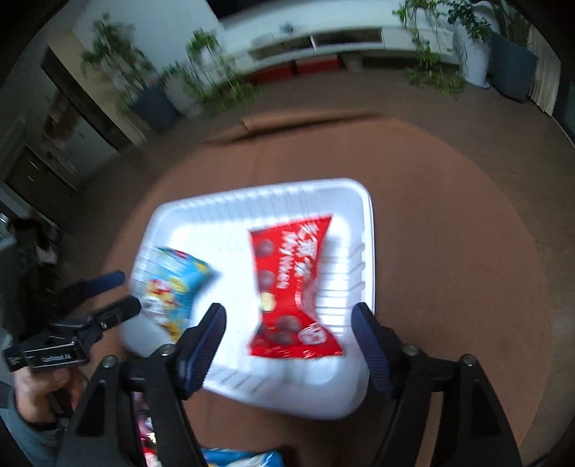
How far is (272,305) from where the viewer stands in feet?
0.55

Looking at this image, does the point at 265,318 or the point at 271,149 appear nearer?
the point at 265,318

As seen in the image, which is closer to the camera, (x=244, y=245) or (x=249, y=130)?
(x=244, y=245)

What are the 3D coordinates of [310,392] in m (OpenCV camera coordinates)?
(0.018, 0.118, 0.152)

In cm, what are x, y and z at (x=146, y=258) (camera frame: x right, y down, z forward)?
(-18.7, 1.3, 24.8)

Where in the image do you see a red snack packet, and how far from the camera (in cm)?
(291, 287), 16.6 cm

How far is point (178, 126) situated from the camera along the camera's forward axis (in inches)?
70.82

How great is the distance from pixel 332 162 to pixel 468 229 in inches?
7.11

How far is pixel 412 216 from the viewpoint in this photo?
0.19m

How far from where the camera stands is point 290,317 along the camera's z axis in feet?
0.53

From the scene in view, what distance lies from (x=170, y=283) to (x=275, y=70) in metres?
2.02

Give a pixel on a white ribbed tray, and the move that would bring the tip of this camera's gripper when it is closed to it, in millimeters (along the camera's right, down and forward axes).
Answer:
(201, 212), offset (-112, -83, 134)

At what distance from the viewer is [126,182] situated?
68.21 inches

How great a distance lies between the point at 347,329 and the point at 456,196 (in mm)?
183

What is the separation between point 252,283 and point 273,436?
0.15 m

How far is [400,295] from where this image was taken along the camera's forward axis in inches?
6.70

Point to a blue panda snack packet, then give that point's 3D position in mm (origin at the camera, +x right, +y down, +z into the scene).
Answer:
[176,283], at (-120, 37, 212)

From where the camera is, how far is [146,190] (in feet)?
4.77

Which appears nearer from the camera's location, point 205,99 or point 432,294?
point 432,294

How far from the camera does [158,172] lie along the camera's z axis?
149.9 cm
